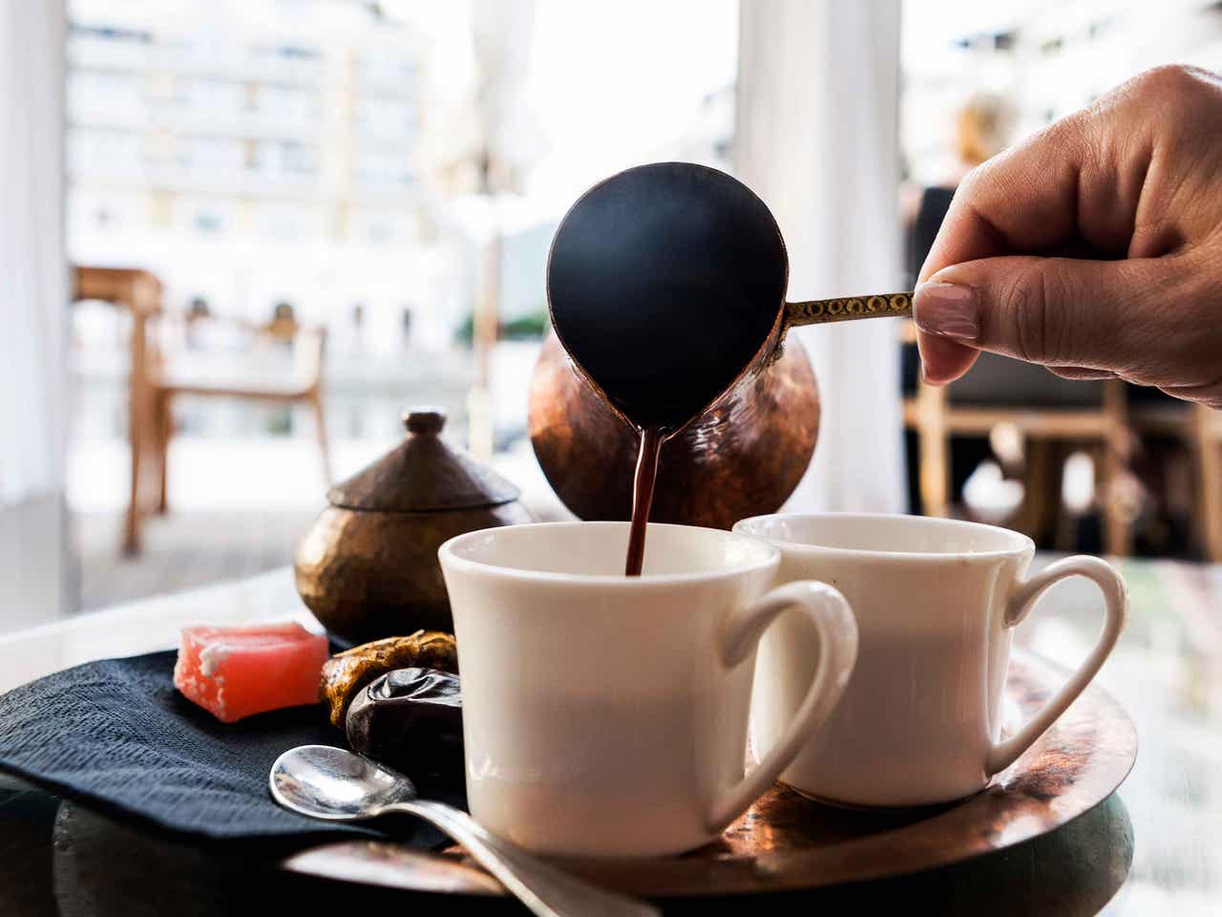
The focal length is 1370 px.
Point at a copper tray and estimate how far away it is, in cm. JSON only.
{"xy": [825, 829], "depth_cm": 30.2}
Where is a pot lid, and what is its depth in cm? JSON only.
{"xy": [424, 476], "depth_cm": 41.4}
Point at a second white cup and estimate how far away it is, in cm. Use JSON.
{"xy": [912, 653], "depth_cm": 30.7}
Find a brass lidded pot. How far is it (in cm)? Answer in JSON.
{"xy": [397, 535], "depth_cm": 40.3}
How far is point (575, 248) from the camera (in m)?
0.34
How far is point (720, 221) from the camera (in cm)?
33.2
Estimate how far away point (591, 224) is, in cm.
33.8
